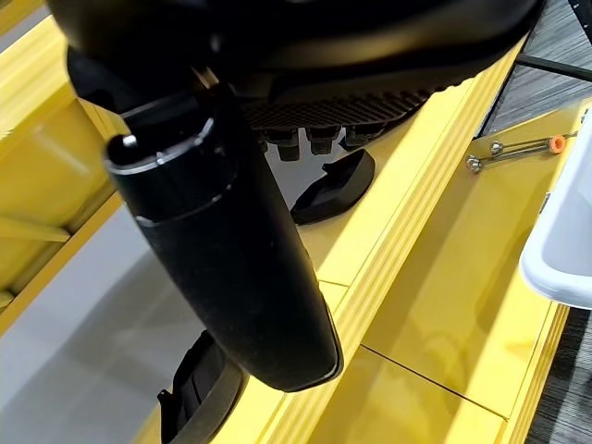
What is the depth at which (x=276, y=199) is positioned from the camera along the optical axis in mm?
62

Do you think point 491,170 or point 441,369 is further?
point 491,170

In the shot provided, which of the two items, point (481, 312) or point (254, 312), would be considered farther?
point (481, 312)

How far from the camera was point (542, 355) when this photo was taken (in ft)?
1.522

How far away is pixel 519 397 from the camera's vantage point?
454mm

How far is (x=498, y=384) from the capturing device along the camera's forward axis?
488 mm

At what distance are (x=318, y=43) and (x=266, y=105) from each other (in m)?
0.017

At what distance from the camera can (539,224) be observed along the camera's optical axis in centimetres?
31.2

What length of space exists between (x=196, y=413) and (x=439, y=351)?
504 millimetres

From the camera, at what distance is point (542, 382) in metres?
0.452

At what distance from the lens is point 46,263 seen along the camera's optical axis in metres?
0.525

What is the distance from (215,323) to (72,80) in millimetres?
56

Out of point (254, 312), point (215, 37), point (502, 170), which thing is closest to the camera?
point (215, 37)

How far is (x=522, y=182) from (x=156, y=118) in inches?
35.74

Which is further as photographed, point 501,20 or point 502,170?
point 502,170

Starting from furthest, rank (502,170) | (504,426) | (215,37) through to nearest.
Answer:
(502,170)
(504,426)
(215,37)

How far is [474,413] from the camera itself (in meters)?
0.482

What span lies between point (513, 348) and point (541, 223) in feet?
1.052

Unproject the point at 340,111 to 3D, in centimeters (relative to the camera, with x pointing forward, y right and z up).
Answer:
(6.6, 1.1, 2.7)

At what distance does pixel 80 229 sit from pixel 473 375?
79.7cm

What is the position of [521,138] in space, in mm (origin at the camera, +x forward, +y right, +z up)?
(783, 636, 250)

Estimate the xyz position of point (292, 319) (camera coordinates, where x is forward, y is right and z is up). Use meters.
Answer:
(0.071, -0.001, -0.023)

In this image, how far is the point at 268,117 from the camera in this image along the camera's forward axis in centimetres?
6.6
